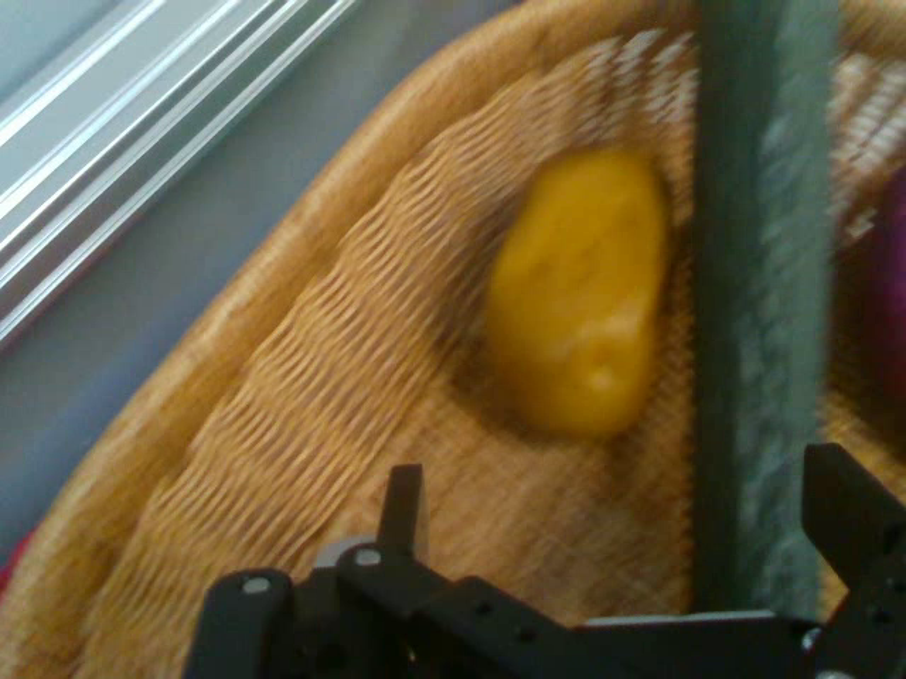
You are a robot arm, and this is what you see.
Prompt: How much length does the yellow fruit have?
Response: 0.089 m

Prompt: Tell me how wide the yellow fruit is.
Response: 0.050 m

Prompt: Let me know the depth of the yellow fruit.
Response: 0.239 m

